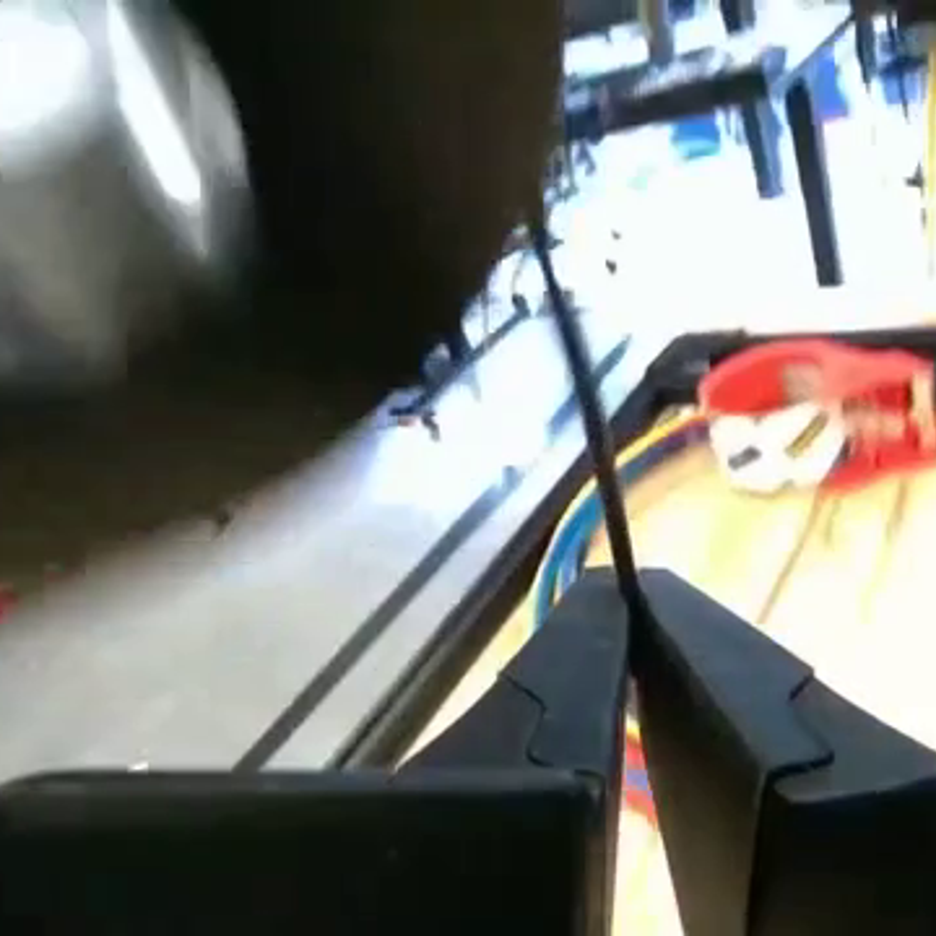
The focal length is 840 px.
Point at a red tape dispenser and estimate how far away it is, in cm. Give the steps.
Position in the image: (817, 404)
Endpoints: (710, 422), (935, 403)
Size in pixels = sqrt((935 - 710)^2 + (422 - 403)^2) = 226 px
Physical size: about 12.3 cm
Distance from the camera = focal length * physical size / size in pixels = 840 * 12.3 / 226 = 45.7 cm
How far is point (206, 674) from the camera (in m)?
1.97
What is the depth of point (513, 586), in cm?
49.3
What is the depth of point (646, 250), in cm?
339.6
